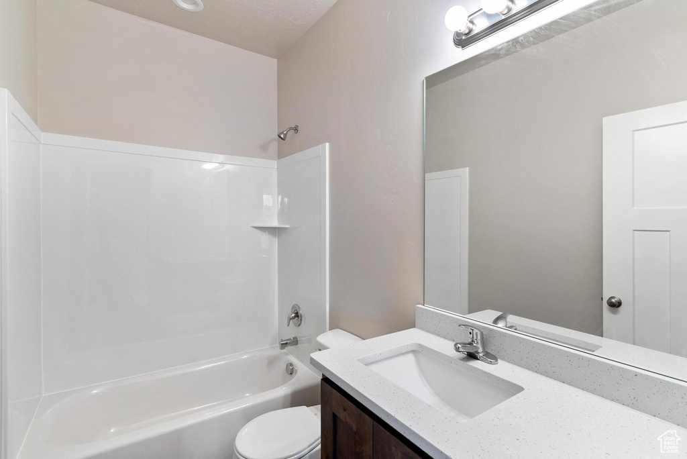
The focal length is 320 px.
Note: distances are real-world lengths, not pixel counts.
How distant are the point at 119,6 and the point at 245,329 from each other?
220 cm

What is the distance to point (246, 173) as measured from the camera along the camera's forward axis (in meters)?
2.39

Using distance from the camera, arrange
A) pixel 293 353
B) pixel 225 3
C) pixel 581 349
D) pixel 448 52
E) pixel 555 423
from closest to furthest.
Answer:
1. pixel 555 423
2. pixel 581 349
3. pixel 448 52
4. pixel 225 3
5. pixel 293 353

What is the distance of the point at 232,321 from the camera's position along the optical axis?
2.34m

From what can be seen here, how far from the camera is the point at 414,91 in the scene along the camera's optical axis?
1.41 m

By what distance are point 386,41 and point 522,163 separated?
0.91 meters

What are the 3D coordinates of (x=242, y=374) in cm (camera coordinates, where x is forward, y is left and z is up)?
(225, 70, -101)

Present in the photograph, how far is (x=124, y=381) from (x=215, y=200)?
1.23 m

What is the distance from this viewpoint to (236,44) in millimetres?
2344

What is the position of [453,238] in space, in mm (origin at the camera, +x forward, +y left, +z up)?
(1275, -431, -36)

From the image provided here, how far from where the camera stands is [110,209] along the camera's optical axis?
1.94 meters

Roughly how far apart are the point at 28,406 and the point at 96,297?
586 millimetres

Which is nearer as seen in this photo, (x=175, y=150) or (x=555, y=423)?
(x=555, y=423)

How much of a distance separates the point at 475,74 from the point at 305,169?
4.08 feet

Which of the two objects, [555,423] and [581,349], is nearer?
[555,423]

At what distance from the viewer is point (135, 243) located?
2.01 m

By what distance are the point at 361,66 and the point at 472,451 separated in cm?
167

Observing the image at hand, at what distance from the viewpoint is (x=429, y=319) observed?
132 cm

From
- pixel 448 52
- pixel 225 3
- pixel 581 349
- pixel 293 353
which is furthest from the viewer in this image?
pixel 293 353

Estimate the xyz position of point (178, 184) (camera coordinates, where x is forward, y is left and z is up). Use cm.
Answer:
(214, 109, 29)

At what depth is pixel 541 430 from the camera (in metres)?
0.69

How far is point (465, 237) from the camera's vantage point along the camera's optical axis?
1.24m

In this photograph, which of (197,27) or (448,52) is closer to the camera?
(448,52)
